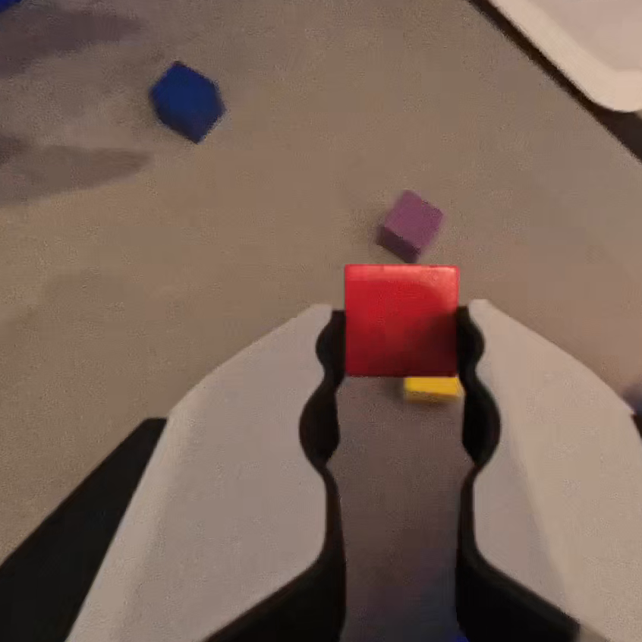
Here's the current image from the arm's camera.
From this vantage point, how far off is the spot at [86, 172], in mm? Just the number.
351
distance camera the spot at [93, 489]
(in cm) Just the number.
8.7
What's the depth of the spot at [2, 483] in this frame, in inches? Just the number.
12.0
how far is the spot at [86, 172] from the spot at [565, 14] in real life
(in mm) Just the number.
299
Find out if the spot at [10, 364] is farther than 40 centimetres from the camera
No
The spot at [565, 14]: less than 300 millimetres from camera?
No
